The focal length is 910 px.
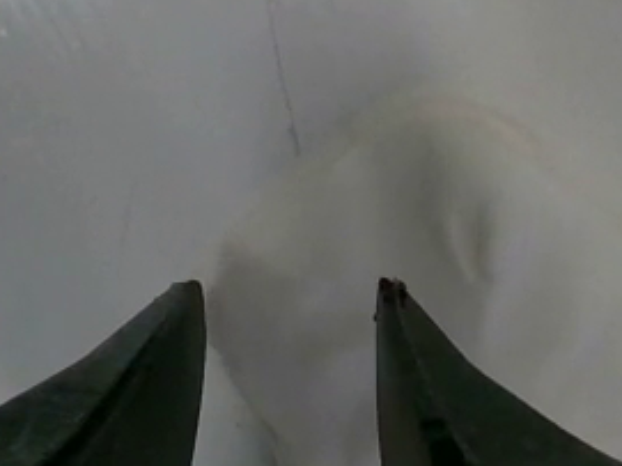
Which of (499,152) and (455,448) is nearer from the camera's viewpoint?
(455,448)

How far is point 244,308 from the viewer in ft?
0.56

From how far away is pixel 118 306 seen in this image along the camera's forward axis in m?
0.17

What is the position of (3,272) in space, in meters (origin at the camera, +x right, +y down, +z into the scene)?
(-0.057, 0.007, 0.168)

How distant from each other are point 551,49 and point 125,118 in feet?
0.25

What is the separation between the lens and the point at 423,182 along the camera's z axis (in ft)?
0.53

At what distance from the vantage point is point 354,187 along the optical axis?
0.16 m

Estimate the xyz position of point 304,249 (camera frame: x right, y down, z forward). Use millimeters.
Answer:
(-1, 3, 167)

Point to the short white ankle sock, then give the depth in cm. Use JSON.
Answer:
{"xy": [485, 274], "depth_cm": 17.0}

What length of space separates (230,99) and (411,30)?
0.03m

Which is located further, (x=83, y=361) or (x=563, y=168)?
(x=563, y=168)

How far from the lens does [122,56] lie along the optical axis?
0.507 ft

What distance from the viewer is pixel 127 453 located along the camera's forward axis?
0.321 feet

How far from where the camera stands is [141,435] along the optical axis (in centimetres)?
10.5

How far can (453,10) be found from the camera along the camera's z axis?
0.15 m

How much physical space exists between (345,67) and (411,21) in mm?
14

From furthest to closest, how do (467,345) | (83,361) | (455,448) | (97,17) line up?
(467,345) → (97,17) → (83,361) → (455,448)

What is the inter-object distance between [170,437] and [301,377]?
0.06 meters
